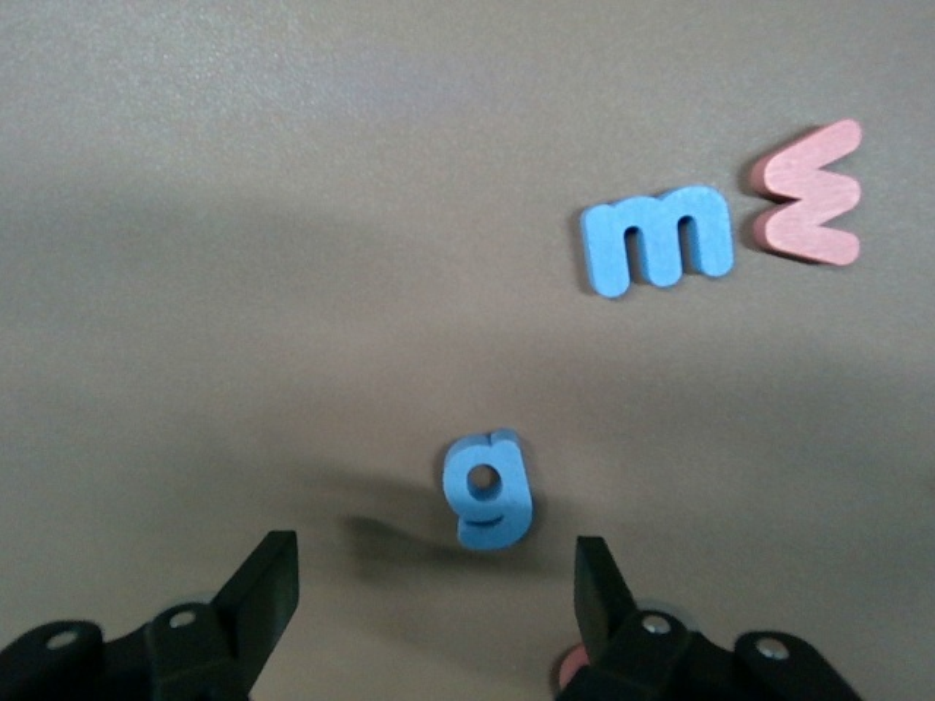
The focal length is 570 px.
[request] What is the full left/right, up/down, forward/back move of the jaws toward the small blue foam letter at 494,514, in cm? Round it. Count left and down and forward as positive.
[reply] (-2, -2, 0)
[request] Where do I need to move, side to side and up and down, to be pointing at the pink w-shaped letter at 791,174, in cm? Round it. Use signs: + is left and down.
[reply] (-9, -11)
